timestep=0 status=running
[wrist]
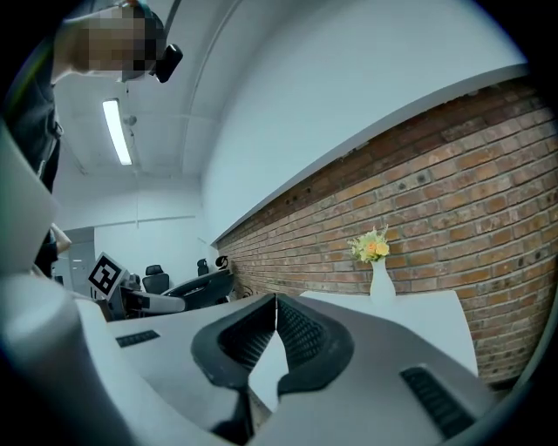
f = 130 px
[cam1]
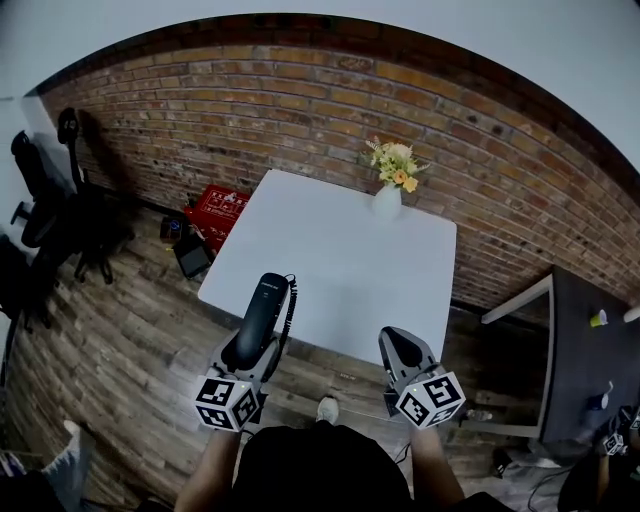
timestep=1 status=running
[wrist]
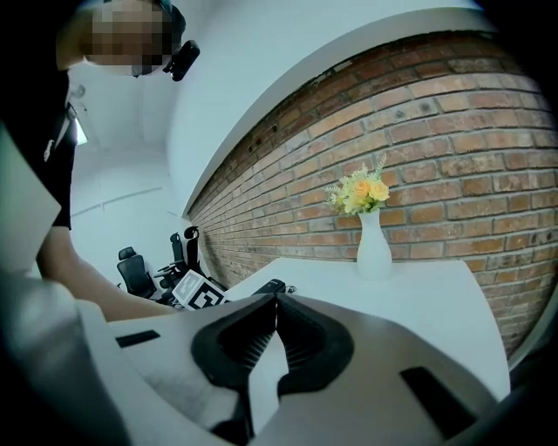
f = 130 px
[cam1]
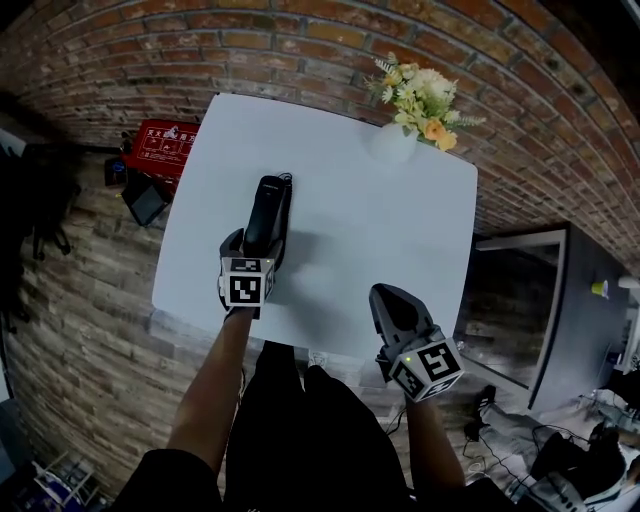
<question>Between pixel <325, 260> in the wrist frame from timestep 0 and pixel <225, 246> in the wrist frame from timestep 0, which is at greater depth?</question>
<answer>Pixel <225, 246> in the wrist frame from timestep 0, I'd say.</answer>
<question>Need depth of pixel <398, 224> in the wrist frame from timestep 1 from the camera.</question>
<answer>It's about 1.1 feet away.</answer>
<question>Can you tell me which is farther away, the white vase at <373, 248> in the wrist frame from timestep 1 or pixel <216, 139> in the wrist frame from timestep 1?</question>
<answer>Pixel <216, 139> in the wrist frame from timestep 1 is the farther one.</answer>
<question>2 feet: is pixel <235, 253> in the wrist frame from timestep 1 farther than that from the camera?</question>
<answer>Yep</answer>
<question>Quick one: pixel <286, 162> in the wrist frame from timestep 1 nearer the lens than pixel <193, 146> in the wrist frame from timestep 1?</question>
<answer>Yep</answer>
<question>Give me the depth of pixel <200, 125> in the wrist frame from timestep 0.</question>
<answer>5.0 feet from the camera.</answer>
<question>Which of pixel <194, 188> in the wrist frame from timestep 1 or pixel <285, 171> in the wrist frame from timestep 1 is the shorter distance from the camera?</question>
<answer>Pixel <285, 171> in the wrist frame from timestep 1 is in front.</answer>
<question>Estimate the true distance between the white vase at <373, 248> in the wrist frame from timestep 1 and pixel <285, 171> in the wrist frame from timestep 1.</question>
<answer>Best guess: 1.5 feet.</answer>
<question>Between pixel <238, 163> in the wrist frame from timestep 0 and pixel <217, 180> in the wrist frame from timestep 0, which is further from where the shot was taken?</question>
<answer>Pixel <217, 180> in the wrist frame from timestep 0 lies farther out.</answer>
